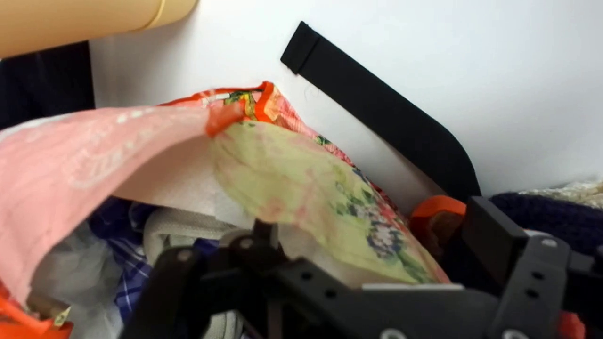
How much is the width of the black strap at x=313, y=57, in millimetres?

37 millimetres

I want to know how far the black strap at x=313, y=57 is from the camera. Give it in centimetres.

29.2 centimetres

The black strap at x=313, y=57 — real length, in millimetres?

199 millimetres

